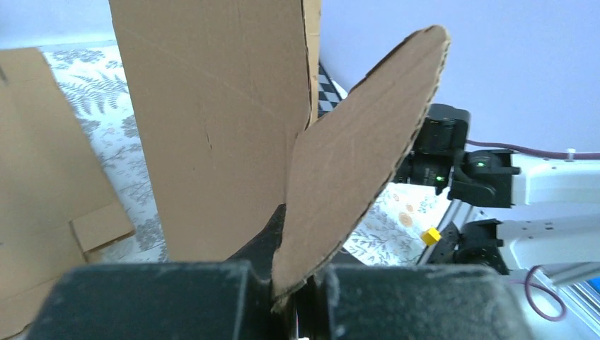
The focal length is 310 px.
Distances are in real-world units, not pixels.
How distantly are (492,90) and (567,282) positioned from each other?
49.0cm

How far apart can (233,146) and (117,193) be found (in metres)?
0.356

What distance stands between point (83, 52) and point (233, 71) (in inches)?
23.11

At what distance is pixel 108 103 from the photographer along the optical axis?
0.503 m

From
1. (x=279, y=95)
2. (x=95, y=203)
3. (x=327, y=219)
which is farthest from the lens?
(x=95, y=203)

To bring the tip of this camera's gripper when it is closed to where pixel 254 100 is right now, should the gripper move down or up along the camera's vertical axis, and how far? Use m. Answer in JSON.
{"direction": "up", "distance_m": 0.049}

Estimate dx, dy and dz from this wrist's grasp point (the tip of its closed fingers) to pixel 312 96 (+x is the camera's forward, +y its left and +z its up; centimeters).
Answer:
(-4.1, -0.6, 4.6)

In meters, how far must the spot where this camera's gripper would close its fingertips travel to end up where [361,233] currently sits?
0.443

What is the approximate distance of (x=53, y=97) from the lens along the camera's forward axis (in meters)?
0.457

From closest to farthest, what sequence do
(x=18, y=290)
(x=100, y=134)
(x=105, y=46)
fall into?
(x=18, y=290)
(x=100, y=134)
(x=105, y=46)

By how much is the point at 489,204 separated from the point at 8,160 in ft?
2.074

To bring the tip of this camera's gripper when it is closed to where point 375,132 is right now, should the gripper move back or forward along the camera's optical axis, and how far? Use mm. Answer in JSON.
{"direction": "back", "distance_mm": 84}

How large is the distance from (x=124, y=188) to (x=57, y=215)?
83 mm

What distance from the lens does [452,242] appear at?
619 millimetres

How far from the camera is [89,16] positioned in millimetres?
551

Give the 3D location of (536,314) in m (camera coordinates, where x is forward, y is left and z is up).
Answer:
(0.633, -0.495, -0.298)

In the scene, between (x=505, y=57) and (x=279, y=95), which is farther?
(x=505, y=57)

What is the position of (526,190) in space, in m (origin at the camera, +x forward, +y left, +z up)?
(0.391, -0.293, -0.022)

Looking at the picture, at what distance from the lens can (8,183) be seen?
0.366 m

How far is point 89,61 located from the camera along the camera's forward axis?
541mm

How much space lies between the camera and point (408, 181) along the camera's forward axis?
45.9 centimetres

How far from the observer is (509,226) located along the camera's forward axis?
468 mm

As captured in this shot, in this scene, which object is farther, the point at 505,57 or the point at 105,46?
the point at 505,57

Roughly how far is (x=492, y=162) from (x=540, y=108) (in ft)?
1.178

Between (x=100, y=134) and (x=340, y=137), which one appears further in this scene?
(x=100, y=134)

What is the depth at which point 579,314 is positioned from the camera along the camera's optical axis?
69.6cm

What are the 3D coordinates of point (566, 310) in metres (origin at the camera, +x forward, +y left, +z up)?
(0.684, -0.601, -0.311)
